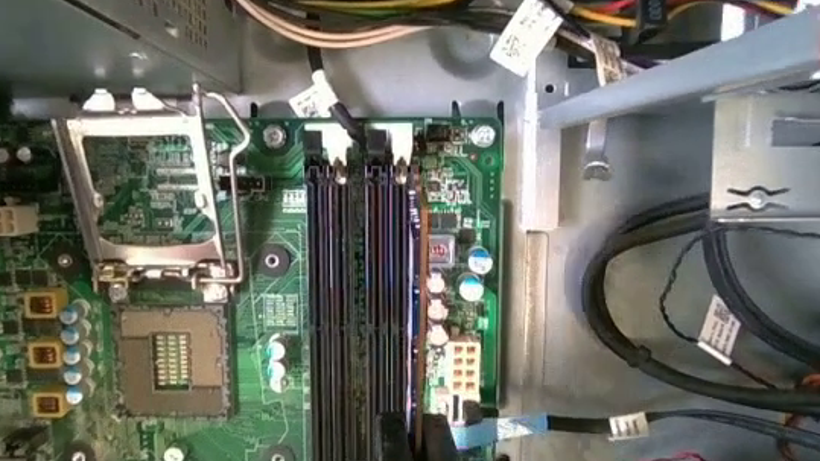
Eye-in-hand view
**Question:** How far away from the viewer does the CPU socket sit? Reply in plain English.
**Answer:** Measured from the camera, the CPU socket is 218 millimetres away.

**Question:** Does the CPU socket stretch wider than 20 millimetres?
**Answer:** yes

